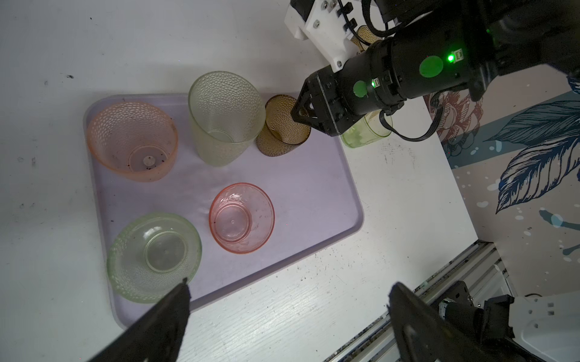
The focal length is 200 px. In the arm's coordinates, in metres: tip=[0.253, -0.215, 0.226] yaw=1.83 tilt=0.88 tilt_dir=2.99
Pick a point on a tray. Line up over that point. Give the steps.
Tray: pixel (304, 179)
Going straight down, the gripper lands at: (219, 264)
Gap right in the image ~ 0.134 m
Gap up in the image ~ 0.129 m
Image right, in the arm's axes = (cos(yaw), sin(yaw)) = (cos(1.83), sin(1.83)) = (-0.256, 0.967)
Image up, in the arm's axes = (-sin(yaw), cos(yaw)) = (-0.967, -0.256)
Move = gap right * image right + gap up * image up = 0.134 * (-0.256, 0.967) + 0.129 * (-0.967, -0.256) = (-0.159, 0.097) m
Goal = tip + move = (0.253, -0.215) + (-0.159, 0.097) = (0.094, -0.118) m
Distance to move = sqrt((-0.159)**2 + 0.097**2) = 0.186 m
Lined up to begin with (within 0.02 m)? 0.186 >= 0.02, so no
